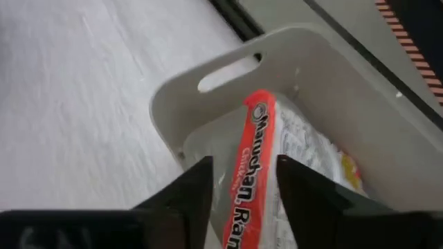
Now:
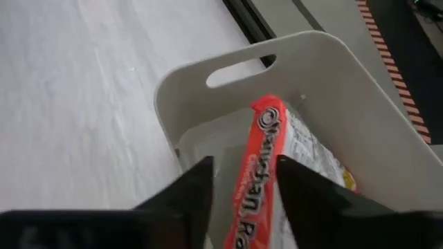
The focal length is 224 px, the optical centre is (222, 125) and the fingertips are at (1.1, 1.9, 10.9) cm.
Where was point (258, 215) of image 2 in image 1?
[252, 202]
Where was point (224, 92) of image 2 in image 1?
[218, 94]
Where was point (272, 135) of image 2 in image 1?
[262, 128]
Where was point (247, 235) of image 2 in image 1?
[243, 221]
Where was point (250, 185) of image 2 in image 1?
[244, 176]
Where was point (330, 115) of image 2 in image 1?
[324, 102]
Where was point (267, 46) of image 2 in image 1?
[252, 46]
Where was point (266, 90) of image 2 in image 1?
[260, 86]
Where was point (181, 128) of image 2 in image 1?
[182, 133]
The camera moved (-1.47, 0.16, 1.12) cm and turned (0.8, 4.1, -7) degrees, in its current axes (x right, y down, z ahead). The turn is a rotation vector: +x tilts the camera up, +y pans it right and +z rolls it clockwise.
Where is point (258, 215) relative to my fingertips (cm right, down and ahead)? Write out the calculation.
In image 1: (252, 202)
Lens distortion: small
Without the rotation = (252, 202) rotated by (-0.8, -4.1, 7) degrees = (226, 207)
Shift in x = 226 - 258 = -32 px
Pixels from centre = 226 - 222 = 4 px
Depth = (focal length * move right - pixels from centre * move ahead) / shift = (224 * (-1.47) - 4 * 1.12) / (-32) = (-329.28 - 4.48) / (-32) = -333.76 / (-32) = 10.4 cm
Right of the camera = (x - centre x) * depth / focal length = (258 - 222) * 10.4 / 224 = 1.7 cm
Down from the camera = (y - centre y) * depth / focal length = (215 - 125) * 10.4 / 224 = 4.2 cm
Offset = (right, down, depth) - fingertips = (1.7, 4.2, 10.4) - (1.1, 1.9, 10.9) = (0.6, 2.3, -0.5) cm
Between the fingers? no
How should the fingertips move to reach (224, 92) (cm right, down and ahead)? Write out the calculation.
In image 1: (218, 94)
Lens distortion: small
Without the rotation = (218, 94) rotated by (-0.8, -4.1, 7) degrees = (206, 96)
Shift in x = 206 - 224 = -18 px
Pixels from centre = 206 - 222 = -16 px
Depth = (focal length * move right - pixels from centre * move ahead) / shift = (224 * (-1.47) - (-16) * 1.12) / (-18) = (-329.28 - (-17.92)) / (-18) = -311.36 / (-18) = 17.3 cm
Right of the camera = (x - centre x) * depth / focal length = (224 - 222) * 17.3 / 224 = 0.2 cm
Down from the camera = (y - centre y) * depth / focal length = (92 - 125) * 17.3 / 224 = -2.5 cm
Offset = (right, down, depth) - fingertips = (0.2, -2.5, 17.3) - (1.1, 1.9, 10.9) = (-0.9, -4.4, 6.4) cm
Between the fingers? no
